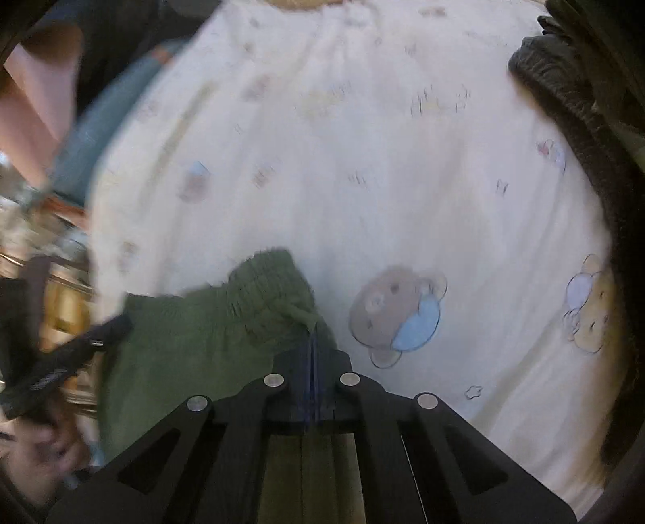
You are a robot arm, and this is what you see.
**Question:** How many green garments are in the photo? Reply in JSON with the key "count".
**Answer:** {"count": 1}

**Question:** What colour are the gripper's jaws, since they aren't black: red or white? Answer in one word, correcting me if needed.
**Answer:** Black

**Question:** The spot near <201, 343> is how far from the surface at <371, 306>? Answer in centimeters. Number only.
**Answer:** 12.4

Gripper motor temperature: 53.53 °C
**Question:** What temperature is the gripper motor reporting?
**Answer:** The gripper motor is reporting 53.53 °C.

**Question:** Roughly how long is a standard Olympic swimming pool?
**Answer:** A standard Olympic swimming pool is 50 metres long.

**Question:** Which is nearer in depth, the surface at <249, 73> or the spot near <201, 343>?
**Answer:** spot near <201, 343>

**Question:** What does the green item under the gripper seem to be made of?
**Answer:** It seems to be made of soft woven fabric.

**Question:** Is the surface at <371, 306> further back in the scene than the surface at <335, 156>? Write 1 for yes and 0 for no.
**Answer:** 0

